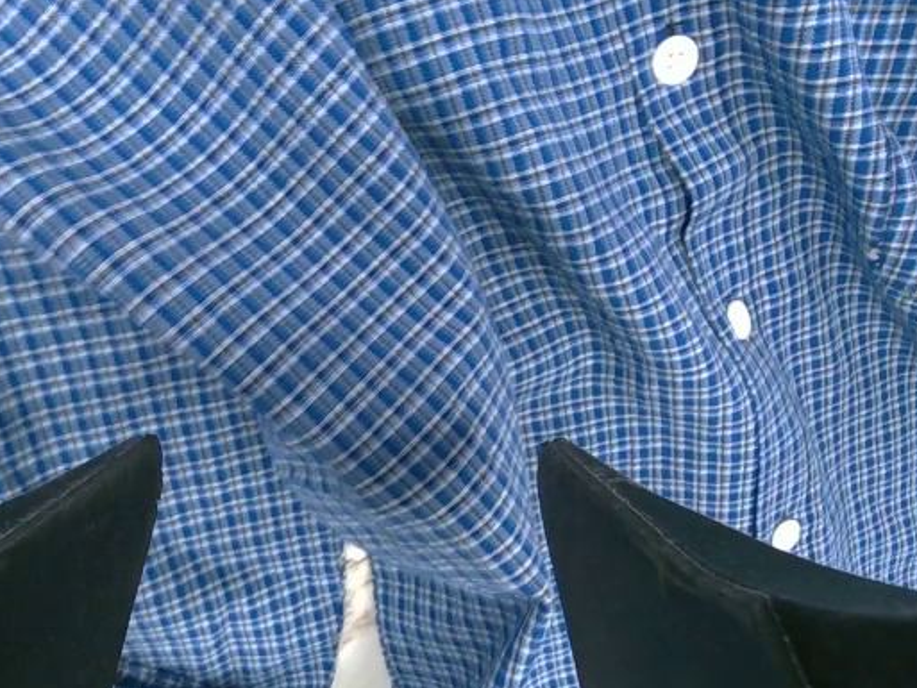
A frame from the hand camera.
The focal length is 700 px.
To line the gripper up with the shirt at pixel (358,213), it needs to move 0.2 cm to the right.
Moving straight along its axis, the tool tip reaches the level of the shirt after 5.2 cm.
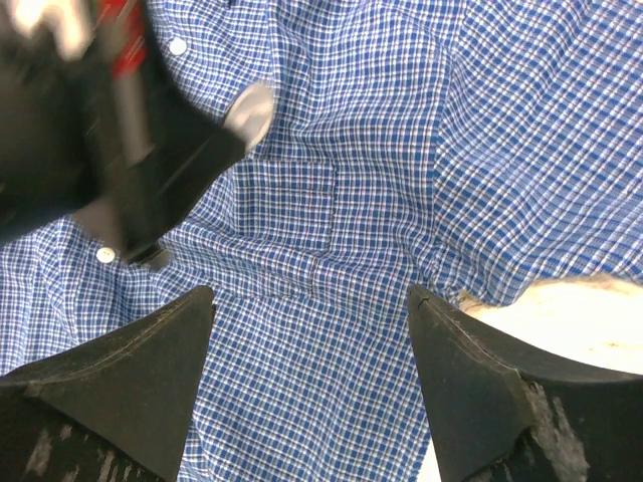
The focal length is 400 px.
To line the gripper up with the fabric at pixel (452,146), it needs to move 7.9 cm to the right.
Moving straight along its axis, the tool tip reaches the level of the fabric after 10.4 cm.
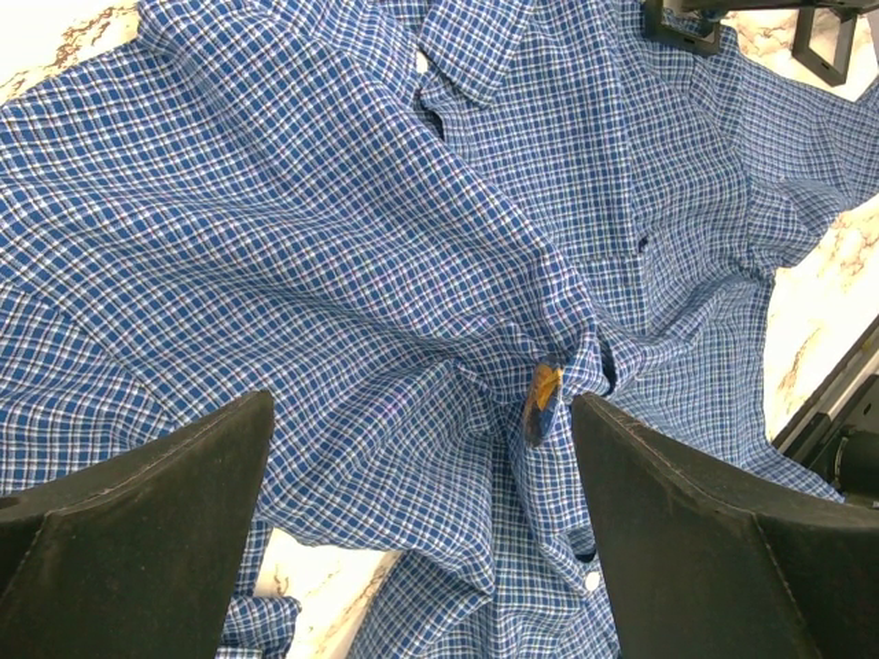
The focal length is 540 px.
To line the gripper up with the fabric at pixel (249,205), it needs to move 8.3 cm to the left.
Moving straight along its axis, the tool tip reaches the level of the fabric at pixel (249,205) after 12.3 cm.
